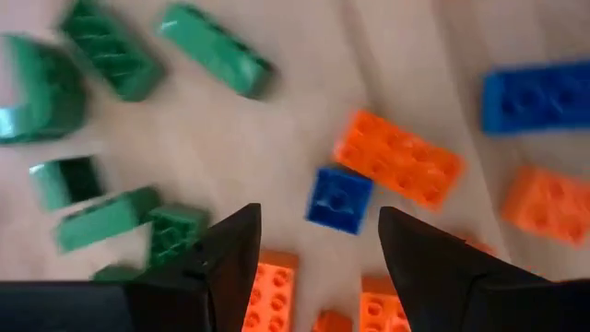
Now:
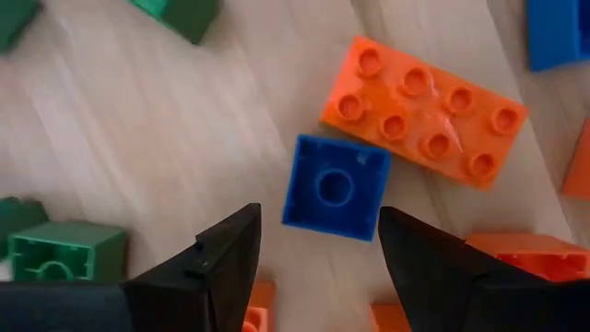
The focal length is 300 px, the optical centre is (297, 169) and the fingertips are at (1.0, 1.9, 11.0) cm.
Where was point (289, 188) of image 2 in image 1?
[309, 200]
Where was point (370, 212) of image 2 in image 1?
[360, 217]
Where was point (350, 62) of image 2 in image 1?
[353, 126]
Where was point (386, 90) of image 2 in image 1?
[374, 145]
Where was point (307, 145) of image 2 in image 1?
[322, 174]
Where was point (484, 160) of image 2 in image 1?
[434, 192]
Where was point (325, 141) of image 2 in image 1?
[334, 173]
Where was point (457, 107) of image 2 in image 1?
[418, 158]
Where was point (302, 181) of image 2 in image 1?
[319, 195]
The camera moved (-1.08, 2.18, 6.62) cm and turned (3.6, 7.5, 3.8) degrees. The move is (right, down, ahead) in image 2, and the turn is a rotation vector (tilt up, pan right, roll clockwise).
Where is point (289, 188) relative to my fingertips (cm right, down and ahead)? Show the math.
In image 1: (309, 200)
Lens distortion: small
Without the rotation = (309, 200) rotated by (-3.6, -7.5, -3.8) degrees = (272, 220)
Parallax in y = 220 - 188 = 32 px
Pixels from centre = 220 - 169 = 51 px
Depth = (focal length · move down - pixels from centre · move ahead) / parallax = (300 · 2.18 - 51 · 6.62) / 32 = (654 - 337.62) / 32 = 316.38 / 32 = 9.9 cm
Right of the camera = (x - centre x) · depth / focal length = (289 - 297) · 9.9 / 300 = -0.3 cm
Down from the camera = (y - centre y) · depth / focal length = (188 - 169) · 9.9 / 300 = 0.6 cm
From the fingertips = (right, down, depth) - fingertips = (-0.3, 0.6, 9.9) - (1.0, 1.9, 11.0) = (-1.3, -1.3, -1.1) cm
If I closed now, would that point be between the fingertips? maybe
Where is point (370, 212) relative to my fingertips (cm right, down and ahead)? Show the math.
In image 1: (360, 217)
Lens distortion: small
Without the rotation = (360, 217) rotated by (-3.6, -7.5, -3.8) degrees = (324, 232)
Parallax in x = 324 - 370 = -46 px
Pixels from centre = 324 - 297 = 27 px
Depth = (focal length · move right - pixels from centre · move ahead) / parallax = (300 · (-1.08) - 27 · 6.62) / (-46) = (-324 - 178.74) / (-46) = -502.74 / (-46) = 10.9 cm
Right of the camera = (x - centre x) · depth / focal length = (370 - 297) · 10.9 / 300 = 2.7 cm
Down from the camera = (y - centre y) · depth / focal length = (212 - 169) · 10.9 / 300 = 1.6 cm
From the fingertips = (right, down, depth) - fingertips = (2.7, 1.6, 10.9) - (1.0, 1.9, 11.0) = (1.7, -0.3, -0.1) cm
If I closed now, would that point be between the fingertips? yes
